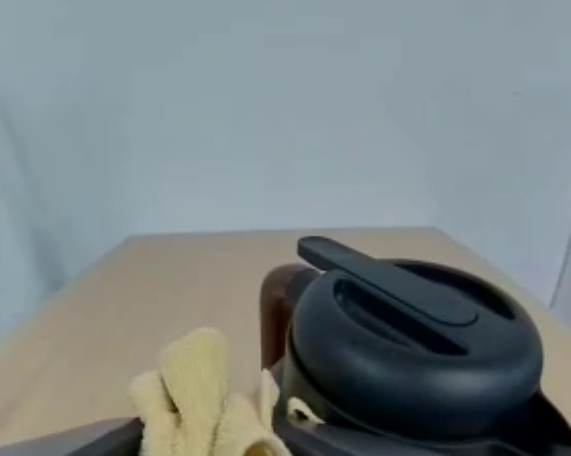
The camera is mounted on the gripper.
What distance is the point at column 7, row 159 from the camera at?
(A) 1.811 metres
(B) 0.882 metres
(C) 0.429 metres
(B) 0.882 metres
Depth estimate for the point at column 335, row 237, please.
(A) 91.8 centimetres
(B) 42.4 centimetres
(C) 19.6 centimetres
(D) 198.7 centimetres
(A) 91.8 centimetres
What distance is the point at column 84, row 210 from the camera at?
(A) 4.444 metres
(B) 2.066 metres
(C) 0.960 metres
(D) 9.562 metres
(C) 0.960 metres
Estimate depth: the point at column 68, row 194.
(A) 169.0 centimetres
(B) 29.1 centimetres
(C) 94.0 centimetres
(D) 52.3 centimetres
(C) 94.0 centimetres
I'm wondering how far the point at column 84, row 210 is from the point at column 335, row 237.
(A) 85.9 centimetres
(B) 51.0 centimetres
(A) 85.9 centimetres
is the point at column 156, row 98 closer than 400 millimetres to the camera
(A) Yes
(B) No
(B) No
